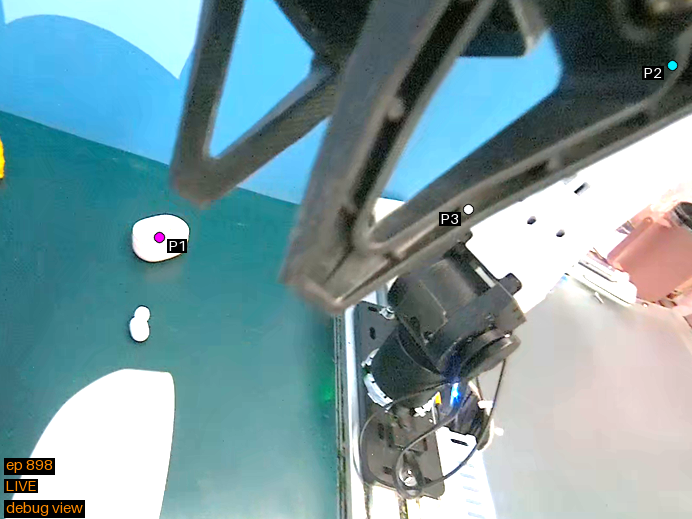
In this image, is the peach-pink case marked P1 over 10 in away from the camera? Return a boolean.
true
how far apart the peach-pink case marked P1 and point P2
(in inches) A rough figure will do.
They're about 16 in apart.
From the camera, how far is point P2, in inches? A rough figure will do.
That's 3 in.
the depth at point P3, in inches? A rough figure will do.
Roughly 3 in.
